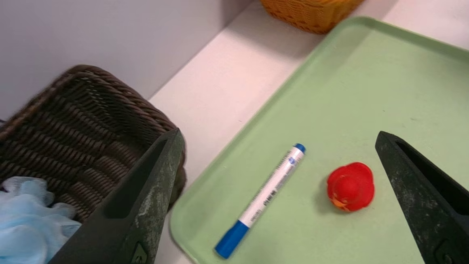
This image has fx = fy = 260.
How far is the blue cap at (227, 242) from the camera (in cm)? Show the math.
Actual size ≈ 3.8 cm
Edge pixels: (219, 254), (243, 223)
Apparent size = sqrt((243 - 219)^2 + (254 - 223)^2) = 39 px
Depth = focal length * actual size / apparent size = 260 * 3.8 / 39 = 25.3 cm
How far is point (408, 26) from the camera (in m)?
0.35
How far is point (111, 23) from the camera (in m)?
0.30
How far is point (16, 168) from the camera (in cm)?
28.5
